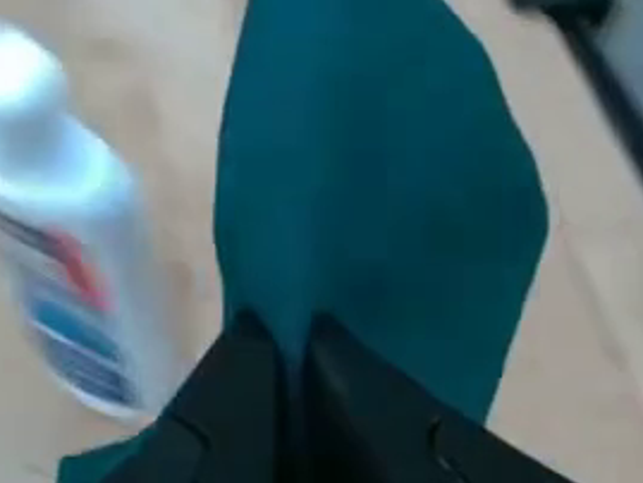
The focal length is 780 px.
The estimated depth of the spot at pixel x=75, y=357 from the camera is 10.6 inches.
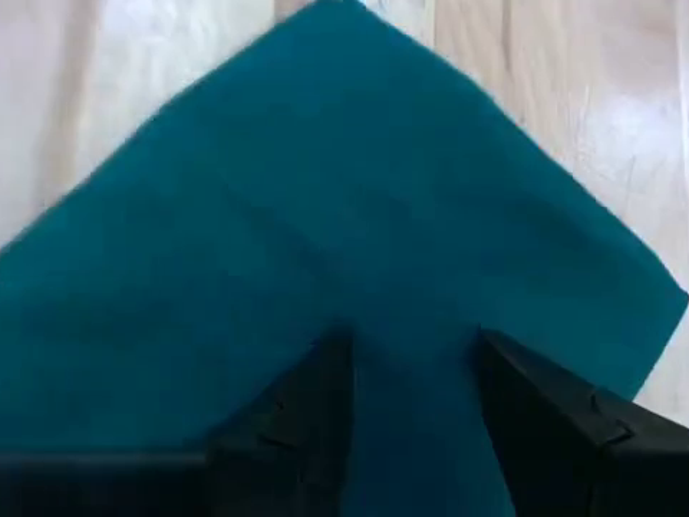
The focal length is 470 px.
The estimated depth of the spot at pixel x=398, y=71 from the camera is 5.0 inches.
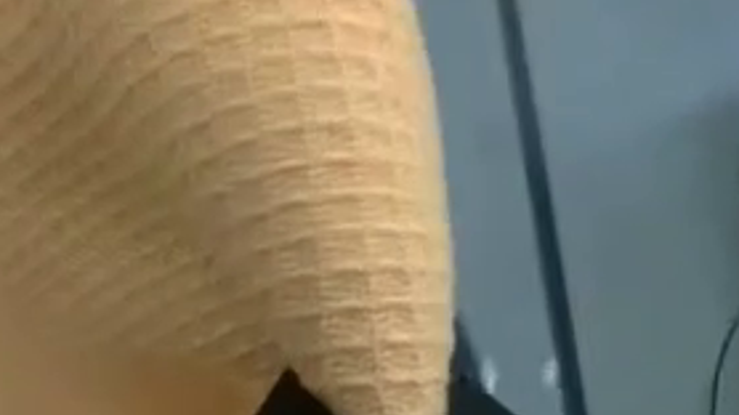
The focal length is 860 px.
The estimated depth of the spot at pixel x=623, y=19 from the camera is 93.3 inches.
